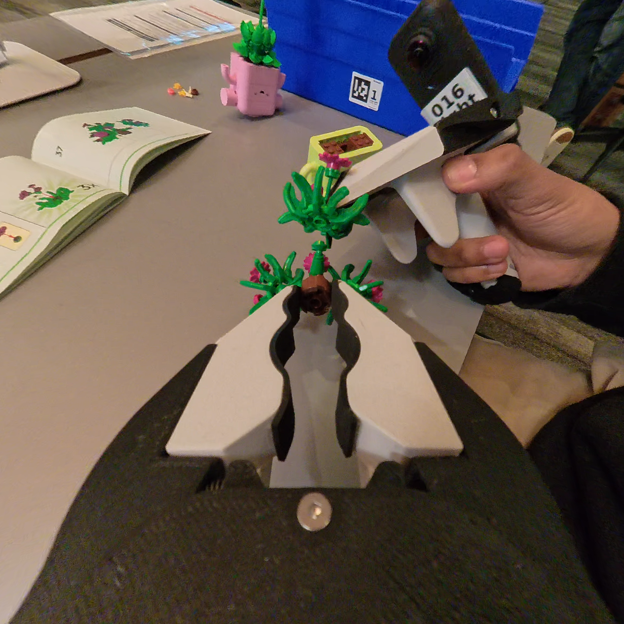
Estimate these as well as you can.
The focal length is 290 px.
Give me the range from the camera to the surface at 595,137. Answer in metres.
1.690

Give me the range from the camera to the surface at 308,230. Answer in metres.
0.145

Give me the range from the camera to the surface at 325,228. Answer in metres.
0.139

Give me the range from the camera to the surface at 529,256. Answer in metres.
0.193

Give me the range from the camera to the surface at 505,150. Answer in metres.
0.151

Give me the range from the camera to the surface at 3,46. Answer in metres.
0.357

